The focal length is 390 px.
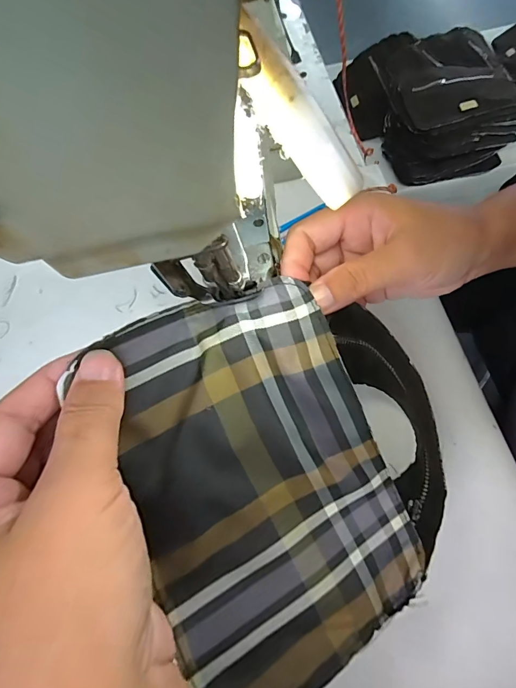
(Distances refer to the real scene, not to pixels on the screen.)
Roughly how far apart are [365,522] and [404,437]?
0.303 feet

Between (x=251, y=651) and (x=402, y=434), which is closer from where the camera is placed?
(x=251, y=651)

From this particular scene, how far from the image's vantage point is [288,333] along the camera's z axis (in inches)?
7.77

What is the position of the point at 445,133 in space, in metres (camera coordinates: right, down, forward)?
(0.327, -0.366, 0.568)

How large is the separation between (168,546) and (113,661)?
7.8 centimetres

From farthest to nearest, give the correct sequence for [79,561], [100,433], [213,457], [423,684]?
[423,684]
[213,457]
[100,433]
[79,561]

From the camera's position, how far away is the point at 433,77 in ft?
1.936

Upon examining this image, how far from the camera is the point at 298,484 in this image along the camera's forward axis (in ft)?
0.707

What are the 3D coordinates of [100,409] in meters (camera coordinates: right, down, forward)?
(-0.059, 0.023, 0.180)

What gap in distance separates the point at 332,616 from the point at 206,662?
0.060m

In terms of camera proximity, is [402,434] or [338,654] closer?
[338,654]

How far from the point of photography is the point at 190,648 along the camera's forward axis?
209 millimetres

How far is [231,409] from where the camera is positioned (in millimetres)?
202

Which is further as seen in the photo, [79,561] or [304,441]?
[304,441]

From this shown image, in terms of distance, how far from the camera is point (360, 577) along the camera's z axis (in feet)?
0.713

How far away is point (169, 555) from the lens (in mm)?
213

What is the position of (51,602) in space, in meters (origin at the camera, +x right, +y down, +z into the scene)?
(-0.055, 0.071, 0.138)

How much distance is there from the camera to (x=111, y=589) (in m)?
0.144

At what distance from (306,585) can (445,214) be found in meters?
0.214

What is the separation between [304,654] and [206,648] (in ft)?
0.152

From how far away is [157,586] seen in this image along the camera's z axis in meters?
0.215

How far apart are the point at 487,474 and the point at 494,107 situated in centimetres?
60.9

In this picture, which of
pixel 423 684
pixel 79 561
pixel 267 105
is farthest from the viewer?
pixel 423 684
